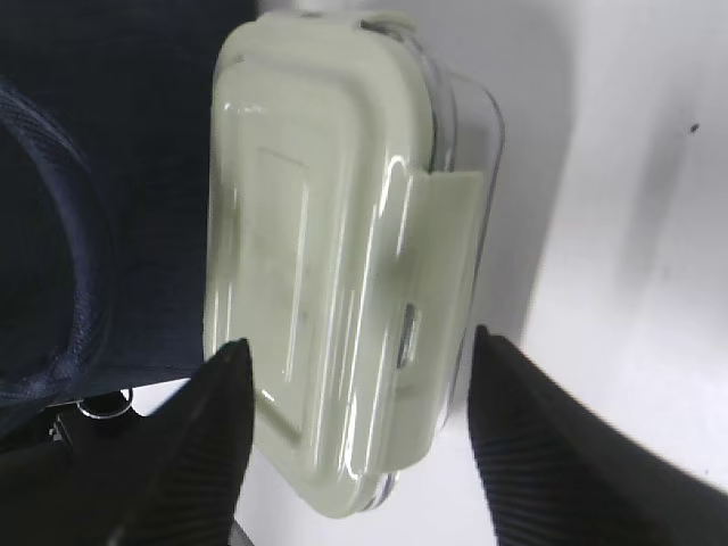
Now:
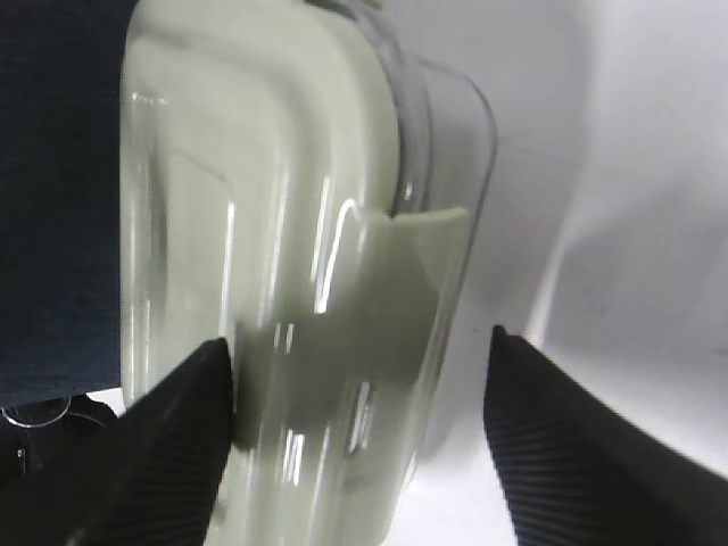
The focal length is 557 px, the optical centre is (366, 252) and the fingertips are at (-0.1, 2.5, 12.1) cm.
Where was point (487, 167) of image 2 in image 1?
[497, 152]
